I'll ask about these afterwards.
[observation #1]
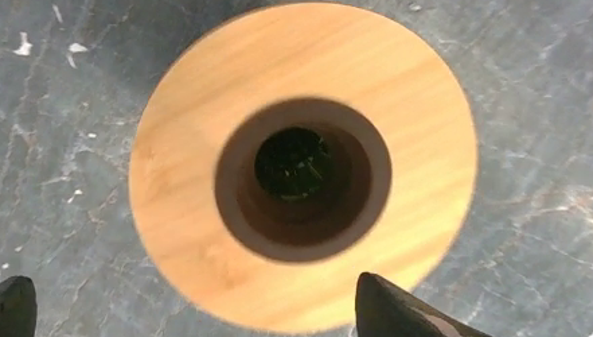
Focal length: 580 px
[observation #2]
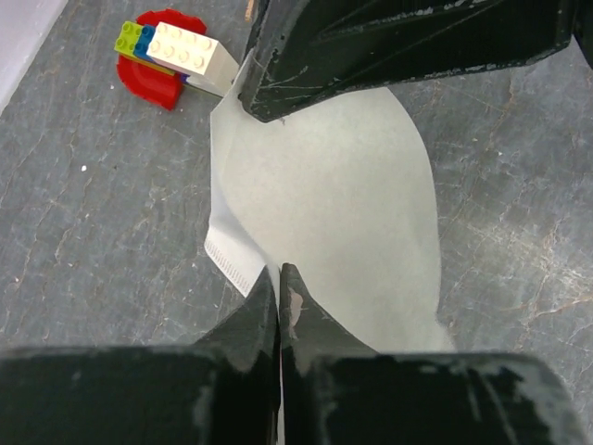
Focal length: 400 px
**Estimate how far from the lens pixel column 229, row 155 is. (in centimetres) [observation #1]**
19.6 centimetres

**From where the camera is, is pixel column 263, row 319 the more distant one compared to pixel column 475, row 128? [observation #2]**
nope

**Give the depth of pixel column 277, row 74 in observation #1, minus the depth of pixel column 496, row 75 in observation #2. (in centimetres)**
-16.5 centimetres

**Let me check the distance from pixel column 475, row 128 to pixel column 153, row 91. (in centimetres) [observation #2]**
31.5 centimetres

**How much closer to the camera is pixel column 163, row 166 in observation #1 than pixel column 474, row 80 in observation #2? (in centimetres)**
16.6 centimetres

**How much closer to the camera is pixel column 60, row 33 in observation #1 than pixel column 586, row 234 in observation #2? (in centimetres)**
6.9 centimetres

